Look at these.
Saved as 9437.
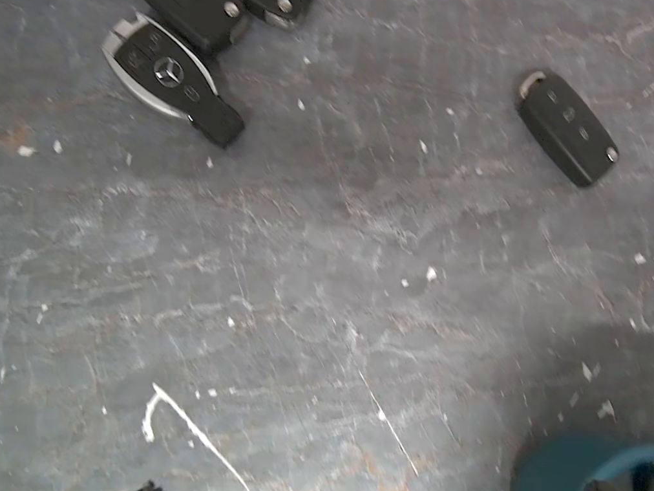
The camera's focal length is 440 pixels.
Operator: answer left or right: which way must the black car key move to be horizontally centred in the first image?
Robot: left
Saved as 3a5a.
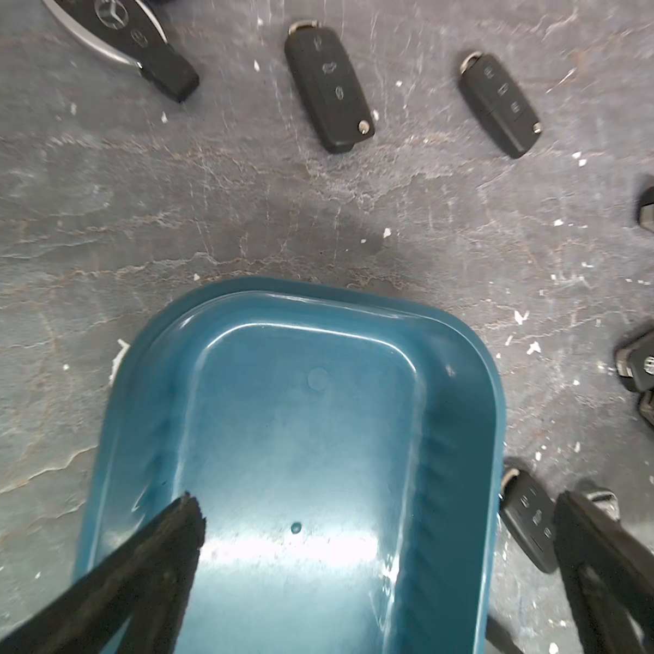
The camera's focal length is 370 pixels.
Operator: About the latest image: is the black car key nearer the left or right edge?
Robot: right
